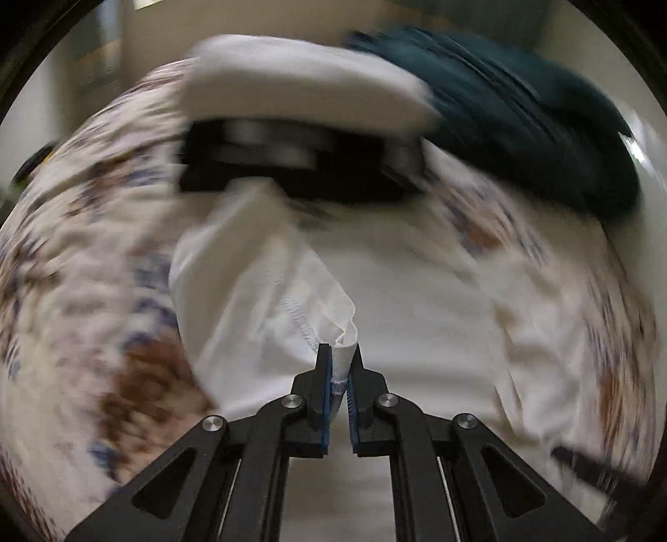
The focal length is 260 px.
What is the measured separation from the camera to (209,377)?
111 mm

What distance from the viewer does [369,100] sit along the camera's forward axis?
129 mm

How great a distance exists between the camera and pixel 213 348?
11.7 centimetres

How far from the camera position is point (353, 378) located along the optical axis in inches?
3.45

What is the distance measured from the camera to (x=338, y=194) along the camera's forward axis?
0.18 meters

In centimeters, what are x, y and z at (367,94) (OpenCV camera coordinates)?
(2.1, -11.7, 12.5)

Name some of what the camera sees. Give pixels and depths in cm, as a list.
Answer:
- dark teal cloth (521, 117): 19.1 cm

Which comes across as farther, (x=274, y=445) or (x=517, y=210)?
(x=517, y=210)

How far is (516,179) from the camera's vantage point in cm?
26.9

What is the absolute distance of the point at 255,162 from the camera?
163mm

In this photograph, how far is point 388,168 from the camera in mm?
175

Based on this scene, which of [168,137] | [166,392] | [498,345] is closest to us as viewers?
[166,392]

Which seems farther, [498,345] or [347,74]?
[498,345]

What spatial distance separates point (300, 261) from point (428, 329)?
8.6 cm

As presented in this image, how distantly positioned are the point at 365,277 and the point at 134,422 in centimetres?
16.2

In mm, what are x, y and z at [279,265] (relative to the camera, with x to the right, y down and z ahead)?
(-31, -11, 144)

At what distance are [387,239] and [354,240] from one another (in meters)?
0.03
